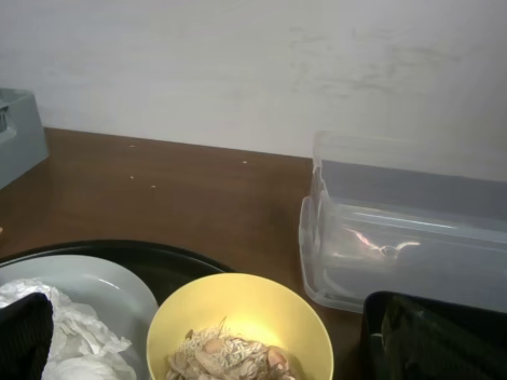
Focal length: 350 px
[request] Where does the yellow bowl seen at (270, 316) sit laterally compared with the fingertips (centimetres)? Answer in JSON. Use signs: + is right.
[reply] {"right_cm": 4}
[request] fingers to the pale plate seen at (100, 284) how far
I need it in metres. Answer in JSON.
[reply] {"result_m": 0.25}
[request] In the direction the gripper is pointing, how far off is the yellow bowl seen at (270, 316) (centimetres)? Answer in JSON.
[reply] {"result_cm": 13}
